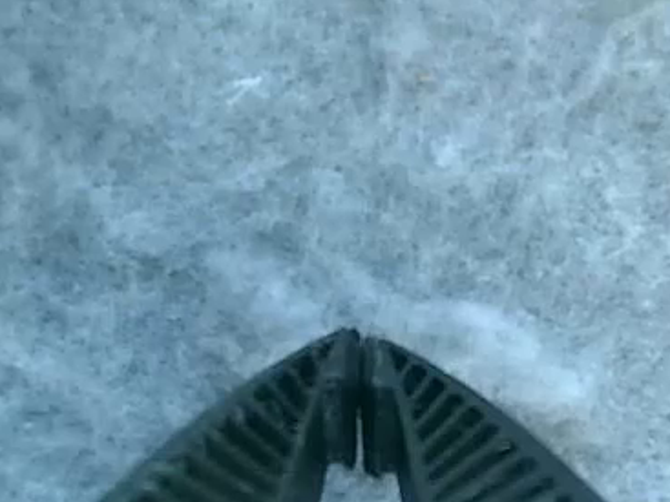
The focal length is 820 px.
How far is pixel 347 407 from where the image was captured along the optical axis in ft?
0.385

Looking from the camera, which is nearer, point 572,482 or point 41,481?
point 572,482

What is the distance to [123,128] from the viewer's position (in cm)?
13.9

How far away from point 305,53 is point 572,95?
0.149ft

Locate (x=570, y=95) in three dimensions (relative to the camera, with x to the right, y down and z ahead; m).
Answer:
(0.040, -0.026, 0.134)

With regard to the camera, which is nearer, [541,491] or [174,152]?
[541,491]

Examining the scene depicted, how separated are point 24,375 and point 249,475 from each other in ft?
0.184

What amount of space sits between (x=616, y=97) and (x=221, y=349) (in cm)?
7.7

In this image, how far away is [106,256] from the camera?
0.138m

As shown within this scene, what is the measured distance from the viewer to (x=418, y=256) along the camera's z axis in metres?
0.134

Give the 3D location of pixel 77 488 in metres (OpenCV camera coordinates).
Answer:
(-0.040, 0.037, 0.136)

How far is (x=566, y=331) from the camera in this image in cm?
13.1

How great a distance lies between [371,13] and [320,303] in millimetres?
50

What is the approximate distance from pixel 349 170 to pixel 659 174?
0.170ft

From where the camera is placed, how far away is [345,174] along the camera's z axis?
136mm

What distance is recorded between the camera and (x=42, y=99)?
14.1 cm

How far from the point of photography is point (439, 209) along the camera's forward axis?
0.134 meters

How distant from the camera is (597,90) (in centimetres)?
13.4

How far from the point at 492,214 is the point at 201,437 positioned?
0.193ft

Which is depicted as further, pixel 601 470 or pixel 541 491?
pixel 601 470

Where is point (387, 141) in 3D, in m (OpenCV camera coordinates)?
(0.009, -0.018, 0.136)
